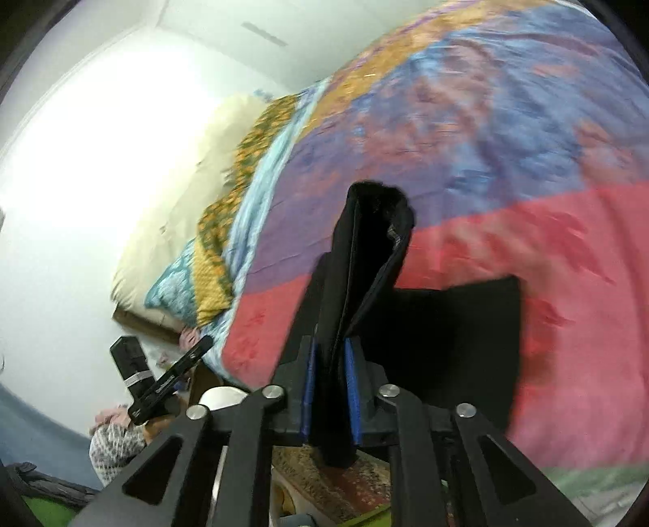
point 493,330 depth from viewpoint (centimeters):
17
range to point 464,183 (centimeters):
27
point 438,275 camera range (centimeters):
25
point 464,133 vs point 242,127 nearer camera:
point 464,133
